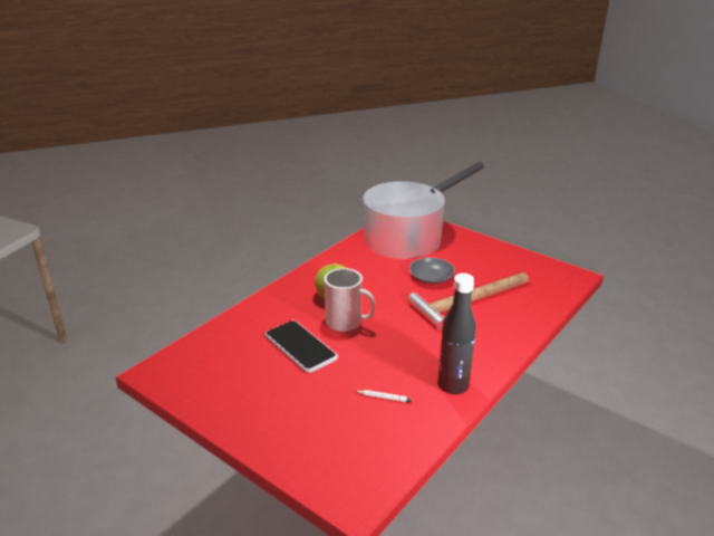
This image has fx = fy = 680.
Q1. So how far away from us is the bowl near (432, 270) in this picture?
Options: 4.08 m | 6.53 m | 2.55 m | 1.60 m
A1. 1.60 m

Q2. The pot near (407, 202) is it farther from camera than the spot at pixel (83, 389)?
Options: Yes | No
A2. No

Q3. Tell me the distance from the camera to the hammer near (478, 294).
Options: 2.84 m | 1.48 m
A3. 1.48 m

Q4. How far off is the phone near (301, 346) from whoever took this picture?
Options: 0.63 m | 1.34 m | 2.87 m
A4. 1.34 m

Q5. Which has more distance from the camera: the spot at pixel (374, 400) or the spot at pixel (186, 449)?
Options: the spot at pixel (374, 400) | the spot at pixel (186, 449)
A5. the spot at pixel (186, 449)

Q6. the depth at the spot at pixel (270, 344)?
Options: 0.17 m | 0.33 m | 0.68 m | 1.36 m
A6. 1.36 m

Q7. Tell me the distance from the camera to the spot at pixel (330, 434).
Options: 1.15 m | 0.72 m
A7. 1.15 m

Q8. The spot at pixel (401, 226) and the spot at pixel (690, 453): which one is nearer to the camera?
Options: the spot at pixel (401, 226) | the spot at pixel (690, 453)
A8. the spot at pixel (401, 226)

